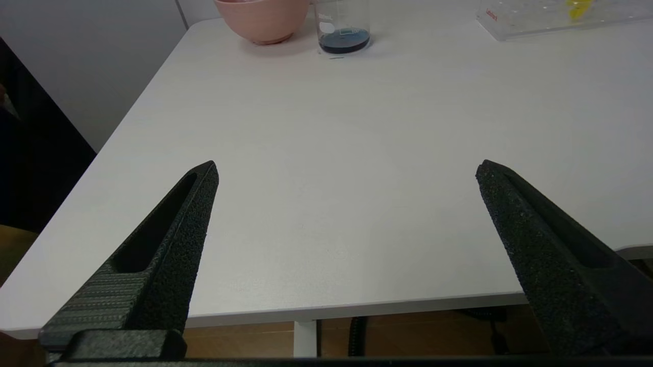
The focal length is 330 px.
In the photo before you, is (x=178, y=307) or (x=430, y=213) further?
(x=430, y=213)

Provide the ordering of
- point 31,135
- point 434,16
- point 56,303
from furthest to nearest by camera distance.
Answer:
point 31,135, point 434,16, point 56,303

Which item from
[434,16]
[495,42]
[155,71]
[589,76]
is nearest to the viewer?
[589,76]

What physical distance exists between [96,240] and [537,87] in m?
0.455

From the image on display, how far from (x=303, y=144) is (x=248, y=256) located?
0.130 meters

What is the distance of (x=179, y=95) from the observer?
439 millimetres

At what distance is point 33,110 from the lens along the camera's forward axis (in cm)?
89.5

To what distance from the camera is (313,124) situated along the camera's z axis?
354 millimetres

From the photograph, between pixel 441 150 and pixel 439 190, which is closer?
pixel 439 190

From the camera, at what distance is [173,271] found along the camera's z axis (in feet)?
0.274

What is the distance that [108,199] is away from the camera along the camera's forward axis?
1.041 ft

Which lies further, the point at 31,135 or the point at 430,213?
the point at 31,135

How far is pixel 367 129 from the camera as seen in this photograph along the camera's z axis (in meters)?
0.336

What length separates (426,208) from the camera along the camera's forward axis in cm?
26.0

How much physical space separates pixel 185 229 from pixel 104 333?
0.113 feet

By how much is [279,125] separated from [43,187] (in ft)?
2.809

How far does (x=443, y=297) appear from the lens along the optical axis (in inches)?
8.28

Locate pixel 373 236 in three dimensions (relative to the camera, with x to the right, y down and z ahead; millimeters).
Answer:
(38, 42, 249)

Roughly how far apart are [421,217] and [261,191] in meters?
0.139

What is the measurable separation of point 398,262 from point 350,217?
0.053m

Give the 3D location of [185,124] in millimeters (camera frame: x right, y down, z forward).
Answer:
(-162, -67, 387)

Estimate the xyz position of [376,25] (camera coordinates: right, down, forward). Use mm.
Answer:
(83, -243, 510)

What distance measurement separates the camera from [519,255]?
9.5 centimetres
